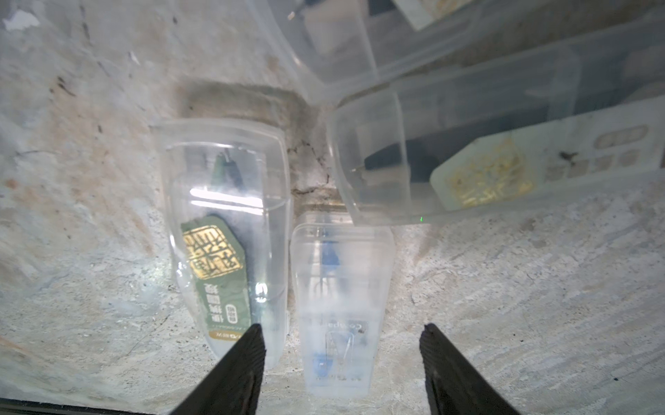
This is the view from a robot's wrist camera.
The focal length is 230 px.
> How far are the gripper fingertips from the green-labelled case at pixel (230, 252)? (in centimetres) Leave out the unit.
5
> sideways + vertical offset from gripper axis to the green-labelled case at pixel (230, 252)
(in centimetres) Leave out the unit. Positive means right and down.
[-4, -3]
